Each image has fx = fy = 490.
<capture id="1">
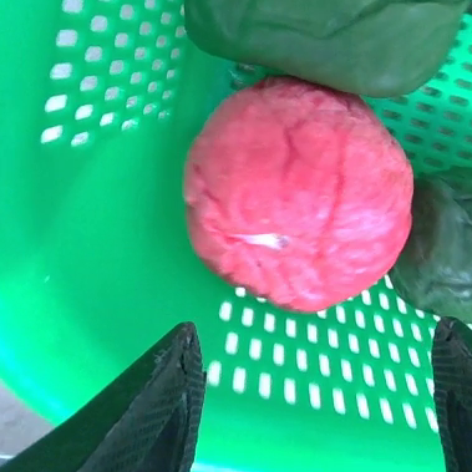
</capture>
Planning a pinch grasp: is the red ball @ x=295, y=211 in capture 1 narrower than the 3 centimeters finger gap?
no
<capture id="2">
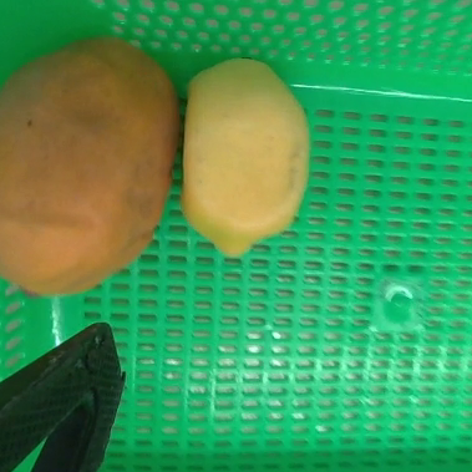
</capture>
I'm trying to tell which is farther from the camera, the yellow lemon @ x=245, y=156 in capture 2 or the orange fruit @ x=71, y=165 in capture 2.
The yellow lemon, I'd say.
